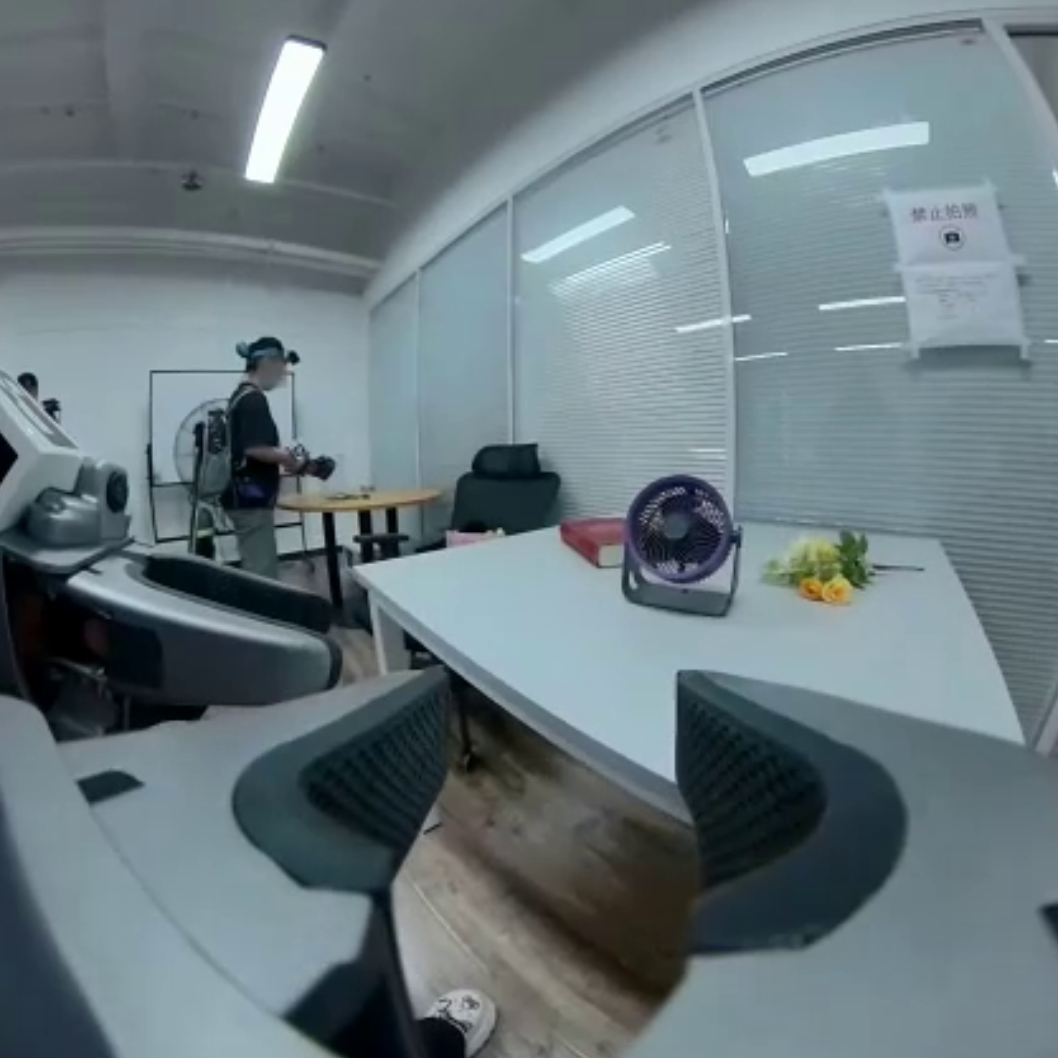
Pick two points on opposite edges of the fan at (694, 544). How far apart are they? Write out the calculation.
Actual size ~ 16.6 cm
Edges: (624, 541), (738, 547)
Size in pixels = sqrt((738 - 624)**2 + (547 - 541)**2) = 114 px
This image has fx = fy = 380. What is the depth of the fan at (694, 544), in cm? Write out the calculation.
Depth = focal length * actual size / size in pixels = 380 * 16.6 / 114 = 55.3 cm
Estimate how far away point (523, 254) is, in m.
1.837
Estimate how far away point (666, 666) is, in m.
0.396
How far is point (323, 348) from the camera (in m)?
3.318
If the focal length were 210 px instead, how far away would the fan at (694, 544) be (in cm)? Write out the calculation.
Depth = focal length * actual size / size in pixels = 210 * 16.6 / 114 = 30.6 cm
